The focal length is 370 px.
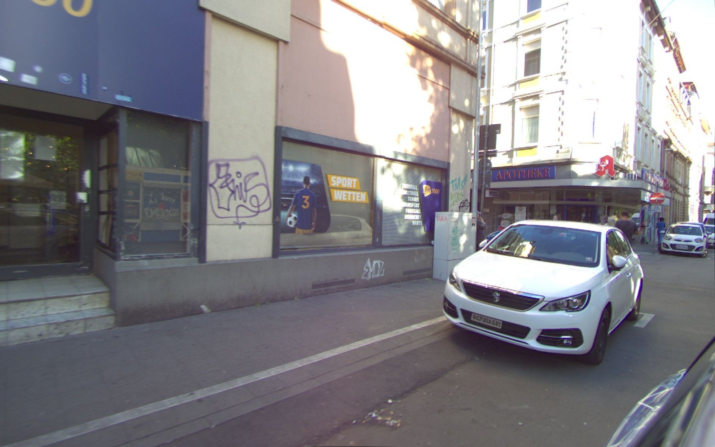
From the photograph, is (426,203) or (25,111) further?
(426,203)

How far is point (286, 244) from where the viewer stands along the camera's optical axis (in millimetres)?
5893

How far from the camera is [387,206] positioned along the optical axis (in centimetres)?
751

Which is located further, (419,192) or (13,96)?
(419,192)

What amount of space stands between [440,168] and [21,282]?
7691 mm

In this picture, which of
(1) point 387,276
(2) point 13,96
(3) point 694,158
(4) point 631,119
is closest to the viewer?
(2) point 13,96

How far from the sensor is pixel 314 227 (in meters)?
6.23

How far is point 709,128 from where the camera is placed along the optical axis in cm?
5600

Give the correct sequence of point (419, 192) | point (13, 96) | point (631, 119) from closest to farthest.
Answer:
point (13, 96) → point (419, 192) → point (631, 119)

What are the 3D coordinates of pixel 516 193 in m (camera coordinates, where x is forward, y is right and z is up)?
(24.20, 10.72, 1.63)

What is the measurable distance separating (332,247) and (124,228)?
312 centimetres

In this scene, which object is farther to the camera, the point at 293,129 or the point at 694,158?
the point at 694,158

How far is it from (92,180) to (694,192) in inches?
2203

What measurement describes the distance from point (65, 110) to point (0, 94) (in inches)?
25.1

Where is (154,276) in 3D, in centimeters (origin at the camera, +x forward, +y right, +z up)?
(446, -239, -67)

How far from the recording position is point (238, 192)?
528 centimetres

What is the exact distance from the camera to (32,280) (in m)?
4.61

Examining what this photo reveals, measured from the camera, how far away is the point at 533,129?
20187mm

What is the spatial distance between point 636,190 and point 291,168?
22.3 meters

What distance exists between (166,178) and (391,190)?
4234 millimetres

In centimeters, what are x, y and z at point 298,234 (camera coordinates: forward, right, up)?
(602, -88, -24)

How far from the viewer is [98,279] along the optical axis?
490cm

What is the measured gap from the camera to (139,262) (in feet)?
14.5
